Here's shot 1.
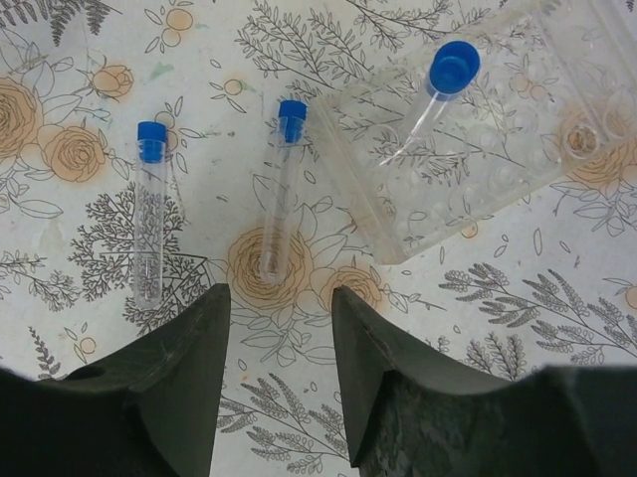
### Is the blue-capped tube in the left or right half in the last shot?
Left

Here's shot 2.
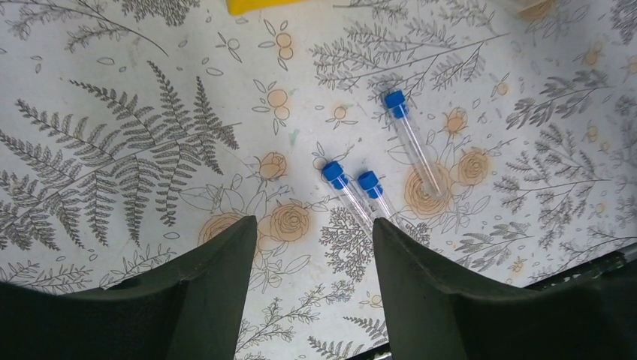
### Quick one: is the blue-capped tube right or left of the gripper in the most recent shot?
Right

